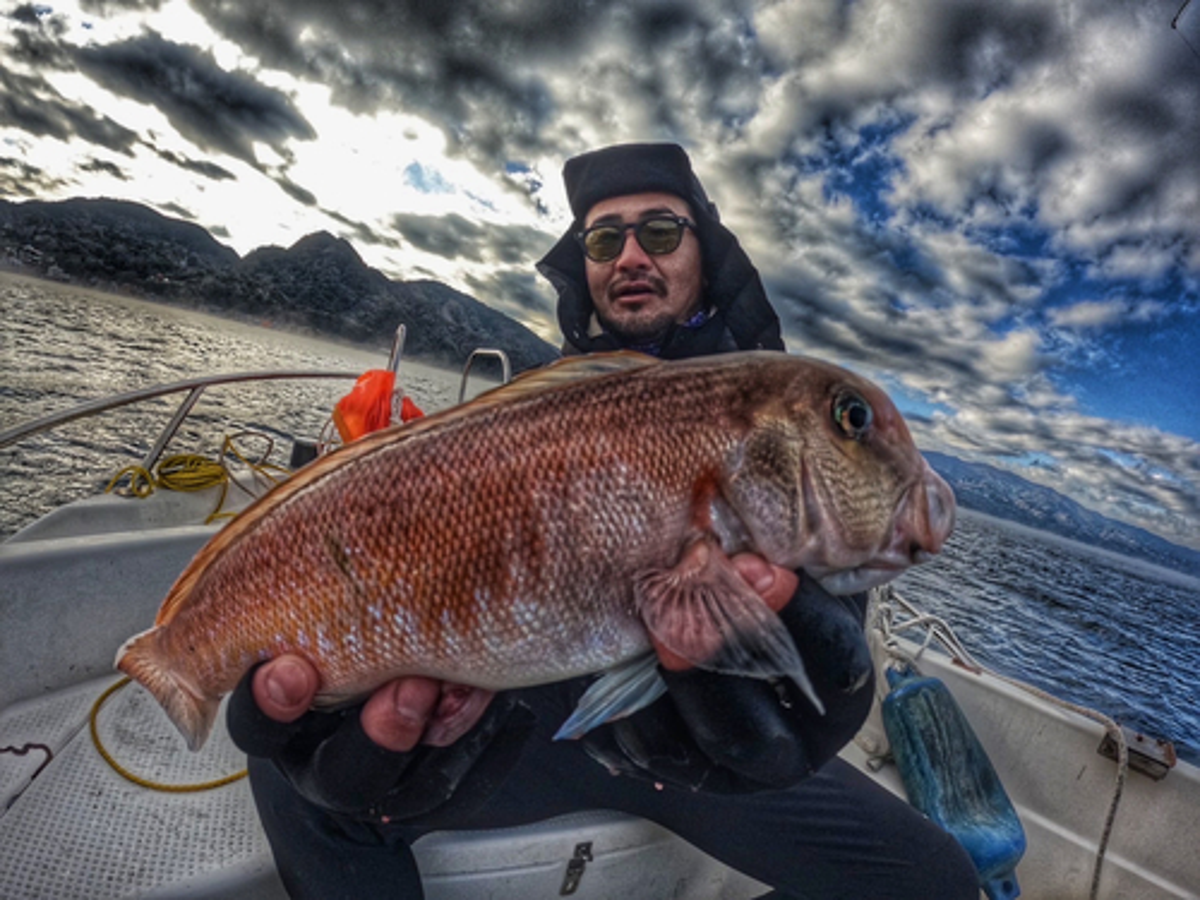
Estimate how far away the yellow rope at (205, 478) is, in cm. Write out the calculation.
Edge pixels: (105, 492), (272, 438)
Real span ≈ 29.7 cm
Apparent span = √((272 − 105)² + (492 − 438)²) = 176 px
Focal length ≈ 520 px
Distance from the camera = focal length × real span / apparent span = 520 × 29.7 / 176 = 87.8 cm
